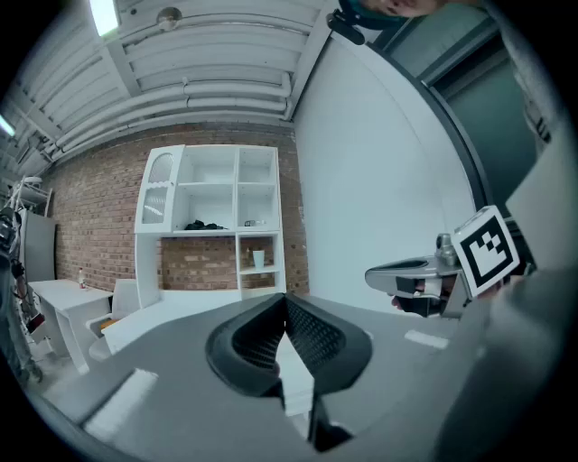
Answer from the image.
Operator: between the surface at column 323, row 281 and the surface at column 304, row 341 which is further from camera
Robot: the surface at column 323, row 281
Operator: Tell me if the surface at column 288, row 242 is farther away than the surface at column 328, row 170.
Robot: yes
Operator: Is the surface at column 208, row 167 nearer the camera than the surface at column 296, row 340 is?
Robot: no
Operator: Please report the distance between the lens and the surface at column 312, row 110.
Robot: 105.8 centimetres
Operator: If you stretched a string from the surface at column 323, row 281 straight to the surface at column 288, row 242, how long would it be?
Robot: 46.2 centimetres
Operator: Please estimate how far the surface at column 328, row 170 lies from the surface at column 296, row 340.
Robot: 106.5 centimetres
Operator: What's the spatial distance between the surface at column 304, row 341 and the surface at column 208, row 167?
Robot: 134.4 centimetres
